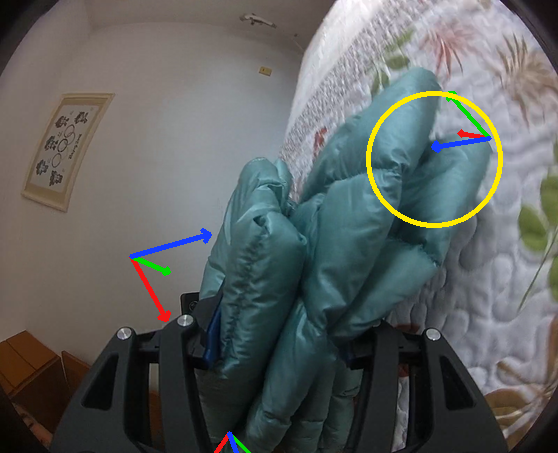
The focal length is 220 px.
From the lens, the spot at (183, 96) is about 112.4 centimeters away.
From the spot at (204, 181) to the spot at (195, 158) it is 15.3 centimeters.
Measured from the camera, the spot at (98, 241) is 90.8 centimeters away.
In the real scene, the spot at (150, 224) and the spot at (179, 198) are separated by 22.7 centimeters, point to point.
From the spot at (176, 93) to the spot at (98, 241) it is 107.9 centimeters.
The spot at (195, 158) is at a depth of 113.8 centimeters.
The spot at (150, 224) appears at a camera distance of 103.1 centimeters.
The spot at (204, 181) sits 114.6 centimeters from the camera.
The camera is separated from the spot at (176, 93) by 110.9 centimeters.
